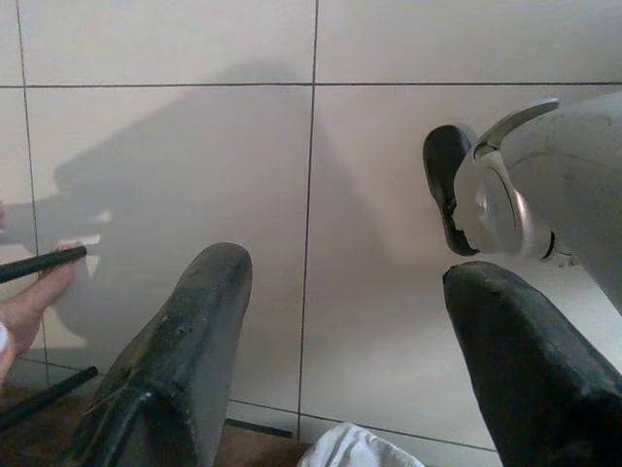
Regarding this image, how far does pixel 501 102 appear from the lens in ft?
1.748

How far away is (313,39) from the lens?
573mm

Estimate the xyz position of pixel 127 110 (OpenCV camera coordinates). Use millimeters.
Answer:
(-320, -225, 670)

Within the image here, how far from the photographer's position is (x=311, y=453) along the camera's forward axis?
564 mm

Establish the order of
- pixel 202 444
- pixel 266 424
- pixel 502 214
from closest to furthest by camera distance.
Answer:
pixel 202 444, pixel 502 214, pixel 266 424

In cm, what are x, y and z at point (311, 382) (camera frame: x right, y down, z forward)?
(0.2, 25.2, 67.3)

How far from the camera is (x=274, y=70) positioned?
1.955 feet

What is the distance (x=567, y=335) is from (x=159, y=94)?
0.705 meters

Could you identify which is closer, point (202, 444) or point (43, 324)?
point (202, 444)

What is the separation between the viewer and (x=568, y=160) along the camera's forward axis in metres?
0.169

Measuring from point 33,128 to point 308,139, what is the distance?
543 millimetres

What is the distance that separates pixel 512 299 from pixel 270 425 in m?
0.720

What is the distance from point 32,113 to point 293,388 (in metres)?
0.705

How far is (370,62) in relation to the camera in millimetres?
567

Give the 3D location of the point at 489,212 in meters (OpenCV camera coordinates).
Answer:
(0.128, -0.019, 0.274)

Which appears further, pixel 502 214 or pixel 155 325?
pixel 502 214

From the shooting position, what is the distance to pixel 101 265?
0.739 metres

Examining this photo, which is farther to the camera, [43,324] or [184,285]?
[43,324]

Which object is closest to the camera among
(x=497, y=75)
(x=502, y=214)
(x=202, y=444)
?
(x=202, y=444)

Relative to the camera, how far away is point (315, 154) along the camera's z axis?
0.598m

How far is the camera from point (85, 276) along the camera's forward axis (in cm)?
74.8

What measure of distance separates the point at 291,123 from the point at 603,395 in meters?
0.583
